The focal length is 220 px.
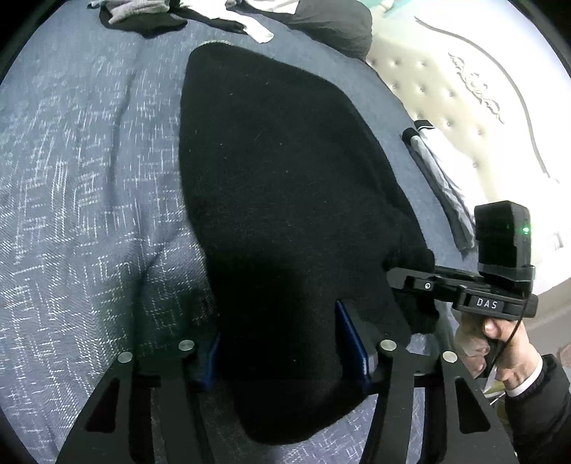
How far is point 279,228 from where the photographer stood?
4.53 inches

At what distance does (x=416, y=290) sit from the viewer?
0.155 metres

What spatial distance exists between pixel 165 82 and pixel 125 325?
0.196m

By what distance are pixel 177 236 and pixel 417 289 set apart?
7.07 inches

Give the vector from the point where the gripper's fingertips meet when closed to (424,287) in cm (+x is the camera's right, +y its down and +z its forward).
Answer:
(11.4, 0.2, 2.1)

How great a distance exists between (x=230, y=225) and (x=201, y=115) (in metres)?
0.082

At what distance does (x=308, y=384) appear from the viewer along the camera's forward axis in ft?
0.287

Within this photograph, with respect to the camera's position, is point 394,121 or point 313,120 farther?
point 394,121

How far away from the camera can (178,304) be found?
10.8 centimetres

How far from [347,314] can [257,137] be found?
0.116 meters

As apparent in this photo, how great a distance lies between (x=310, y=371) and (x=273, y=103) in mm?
180

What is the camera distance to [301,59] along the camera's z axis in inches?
14.49

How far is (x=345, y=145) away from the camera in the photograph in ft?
0.577

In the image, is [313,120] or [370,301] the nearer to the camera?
[370,301]

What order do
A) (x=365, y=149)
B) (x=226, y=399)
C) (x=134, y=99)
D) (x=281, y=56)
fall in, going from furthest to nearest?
(x=281, y=56)
(x=365, y=149)
(x=134, y=99)
(x=226, y=399)

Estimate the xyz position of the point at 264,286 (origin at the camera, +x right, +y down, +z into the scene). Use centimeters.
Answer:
(-1.0, 2.1, 10.3)

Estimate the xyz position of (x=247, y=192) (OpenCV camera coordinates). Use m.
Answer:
(-0.021, -0.027, 0.116)

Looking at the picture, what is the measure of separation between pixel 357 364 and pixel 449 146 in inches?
26.14

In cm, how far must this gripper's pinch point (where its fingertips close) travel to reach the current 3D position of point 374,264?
6.6

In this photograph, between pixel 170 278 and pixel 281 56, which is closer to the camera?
pixel 170 278

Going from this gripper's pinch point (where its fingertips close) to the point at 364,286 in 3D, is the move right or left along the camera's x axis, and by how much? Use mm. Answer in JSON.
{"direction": "right", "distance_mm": 50}

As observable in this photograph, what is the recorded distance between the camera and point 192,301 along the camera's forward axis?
0.369 feet

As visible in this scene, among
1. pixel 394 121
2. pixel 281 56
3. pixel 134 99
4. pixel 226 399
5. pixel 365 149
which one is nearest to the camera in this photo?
pixel 226 399

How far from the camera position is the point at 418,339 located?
19.8 cm

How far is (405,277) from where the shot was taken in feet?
0.523

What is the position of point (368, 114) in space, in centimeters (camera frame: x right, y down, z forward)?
(19.7, -30.6, 43.2)

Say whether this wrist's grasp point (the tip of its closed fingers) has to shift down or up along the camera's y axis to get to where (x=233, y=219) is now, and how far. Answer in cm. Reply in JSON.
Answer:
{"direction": "up", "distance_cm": 4.6}
